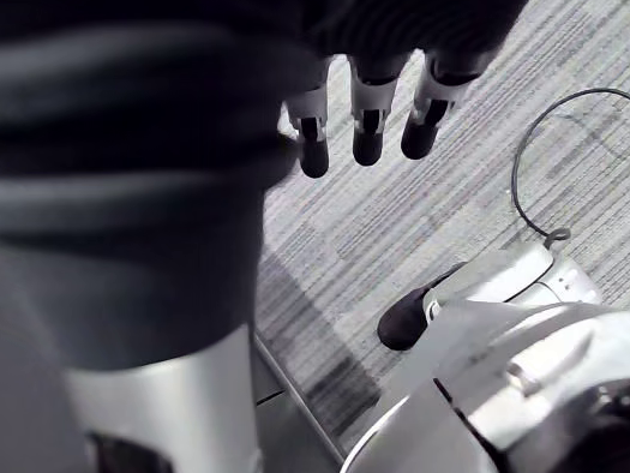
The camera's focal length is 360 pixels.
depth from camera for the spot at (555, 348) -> In this image, the depth of the spot at (555, 348) is roughly 97 mm.
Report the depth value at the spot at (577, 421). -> The spot at (577, 421) appears at a camera distance of 84 mm.
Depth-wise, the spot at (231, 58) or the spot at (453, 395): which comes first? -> Looking at the spot at (231, 58) and the spot at (453, 395), what sits nearer the lens is the spot at (231, 58).
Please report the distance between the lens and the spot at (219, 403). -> From the lens, the spot at (219, 403) is about 64 mm away.
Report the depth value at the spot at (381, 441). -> The distance between the lens and the spot at (381, 441) is 102 mm.
